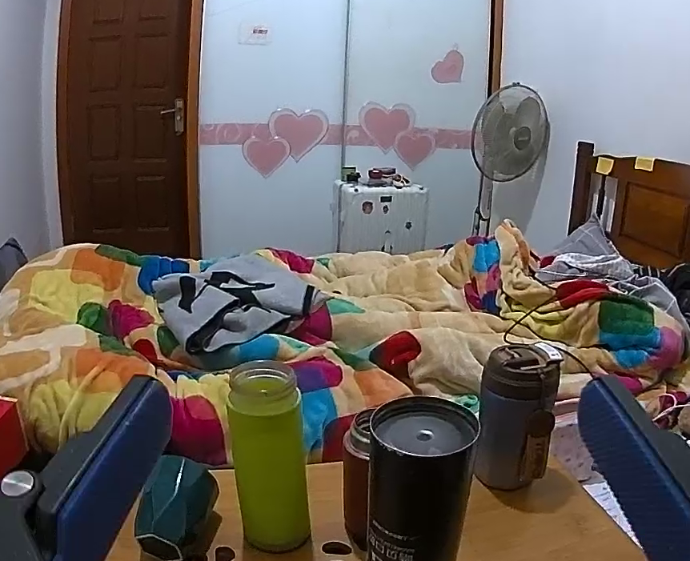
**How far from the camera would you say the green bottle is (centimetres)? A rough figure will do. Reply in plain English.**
Measured from the camera, the green bottle is 37 centimetres away.

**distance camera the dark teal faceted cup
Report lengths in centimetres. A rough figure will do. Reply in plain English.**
Along the camera's viewing axis, the dark teal faceted cup is 38 centimetres out.

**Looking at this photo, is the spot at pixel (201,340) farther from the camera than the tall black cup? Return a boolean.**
true

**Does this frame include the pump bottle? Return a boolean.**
false

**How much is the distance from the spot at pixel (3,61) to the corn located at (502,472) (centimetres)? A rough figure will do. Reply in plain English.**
I can't see the corn here.

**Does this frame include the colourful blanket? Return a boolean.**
true

